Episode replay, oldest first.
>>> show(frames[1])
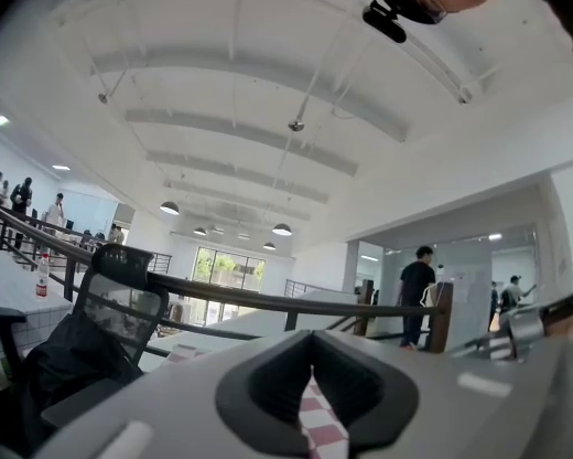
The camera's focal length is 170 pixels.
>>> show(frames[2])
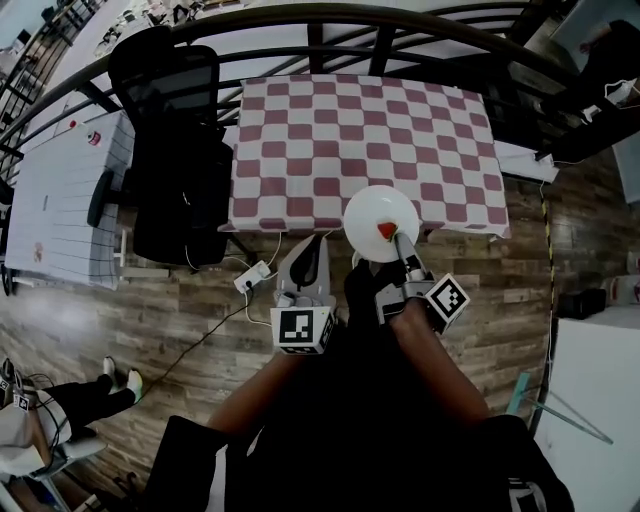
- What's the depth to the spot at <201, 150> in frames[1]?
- approximately 3.69 meters
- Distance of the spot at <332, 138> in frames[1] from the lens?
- approximately 2.86 meters
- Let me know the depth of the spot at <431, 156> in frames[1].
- approximately 1.61 meters
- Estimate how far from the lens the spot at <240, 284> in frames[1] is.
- approximately 5.19 meters
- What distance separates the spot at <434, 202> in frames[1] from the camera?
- approximately 1.50 meters
